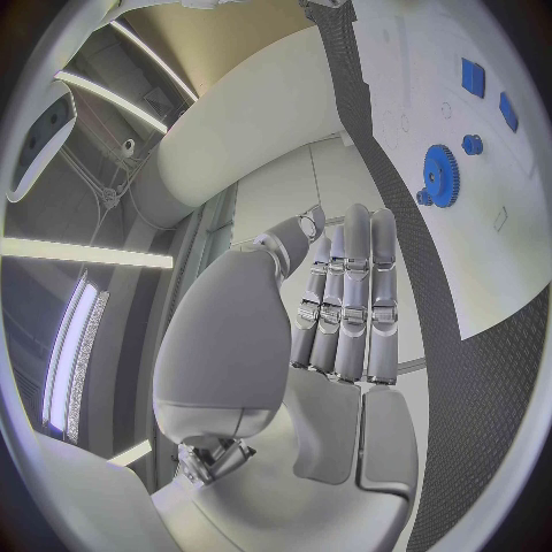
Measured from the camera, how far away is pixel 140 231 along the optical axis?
1.296m

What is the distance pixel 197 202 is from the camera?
4.955 feet

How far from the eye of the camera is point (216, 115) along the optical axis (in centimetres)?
84.6

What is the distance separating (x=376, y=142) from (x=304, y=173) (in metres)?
1.150

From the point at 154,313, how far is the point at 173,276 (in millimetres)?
351

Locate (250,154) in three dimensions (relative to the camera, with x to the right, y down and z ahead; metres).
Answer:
(-0.231, -0.811, 1.126)

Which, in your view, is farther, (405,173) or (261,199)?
(261,199)

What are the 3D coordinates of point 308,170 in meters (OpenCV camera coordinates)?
(0.275, -0.773, 1.272)

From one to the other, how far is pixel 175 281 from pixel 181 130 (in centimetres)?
113.3

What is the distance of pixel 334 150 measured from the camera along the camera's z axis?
123.7 centimetres

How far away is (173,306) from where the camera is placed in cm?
136.4

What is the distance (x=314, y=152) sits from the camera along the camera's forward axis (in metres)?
1.322

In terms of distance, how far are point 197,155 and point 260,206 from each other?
0.672 m

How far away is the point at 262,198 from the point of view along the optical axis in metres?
1.394

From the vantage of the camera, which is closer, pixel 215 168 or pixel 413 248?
pixel 413 248

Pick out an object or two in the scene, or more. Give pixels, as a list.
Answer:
- gear (441, 175)
- board (460, 254)

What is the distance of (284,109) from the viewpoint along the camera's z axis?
0.847 meters

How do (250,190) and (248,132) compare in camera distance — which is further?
(250,190)
